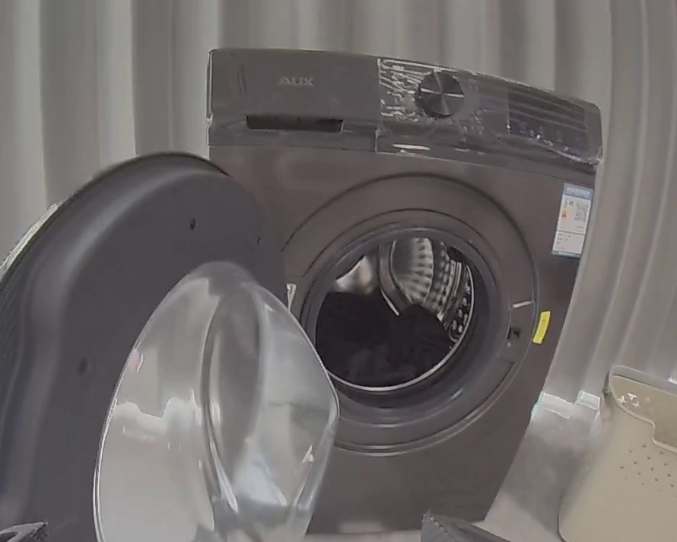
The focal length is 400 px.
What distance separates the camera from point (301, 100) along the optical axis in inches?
18.88

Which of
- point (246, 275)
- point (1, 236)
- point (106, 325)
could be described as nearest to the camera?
point (106, 325)

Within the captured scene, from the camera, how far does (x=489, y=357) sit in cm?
65.5

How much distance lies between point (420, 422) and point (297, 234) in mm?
386

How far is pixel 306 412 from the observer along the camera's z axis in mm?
383

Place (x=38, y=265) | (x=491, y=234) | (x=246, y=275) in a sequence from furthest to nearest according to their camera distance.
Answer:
(x=491, y=234), (x=246, y=275), (x=38, y=265)

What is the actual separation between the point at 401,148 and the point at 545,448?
1035mm

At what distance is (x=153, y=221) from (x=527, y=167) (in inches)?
21.05

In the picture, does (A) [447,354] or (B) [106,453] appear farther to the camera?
(A) [447,354]

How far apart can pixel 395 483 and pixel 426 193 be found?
0.510 m

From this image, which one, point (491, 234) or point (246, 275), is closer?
point (246, 275)

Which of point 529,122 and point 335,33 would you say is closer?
point 529,122

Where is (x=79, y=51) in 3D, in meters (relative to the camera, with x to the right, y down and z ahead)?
(-0.533, -0.517, 0.704)

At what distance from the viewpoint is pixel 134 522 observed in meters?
0.193

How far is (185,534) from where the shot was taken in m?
0.205

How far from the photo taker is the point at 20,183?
0.723 meters

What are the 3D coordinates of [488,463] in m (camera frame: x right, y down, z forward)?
(0.309, 0.359, 0.721)

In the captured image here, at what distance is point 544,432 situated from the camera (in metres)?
1.189

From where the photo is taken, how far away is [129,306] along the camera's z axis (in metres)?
0.199

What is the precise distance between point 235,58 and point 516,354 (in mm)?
614

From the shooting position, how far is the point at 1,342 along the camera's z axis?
0.133m

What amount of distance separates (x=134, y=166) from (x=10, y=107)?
0.821 meters

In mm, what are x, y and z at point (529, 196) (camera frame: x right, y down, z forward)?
(284, -113, 584)
